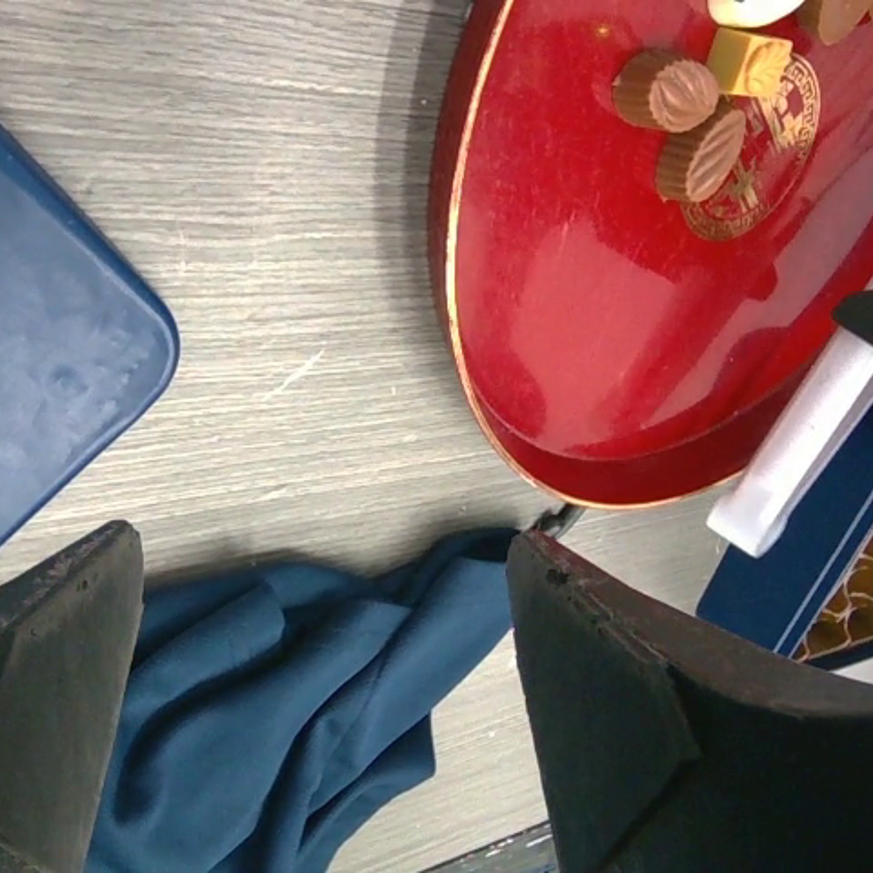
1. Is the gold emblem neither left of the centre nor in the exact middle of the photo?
yes
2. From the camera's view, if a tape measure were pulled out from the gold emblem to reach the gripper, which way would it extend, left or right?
left
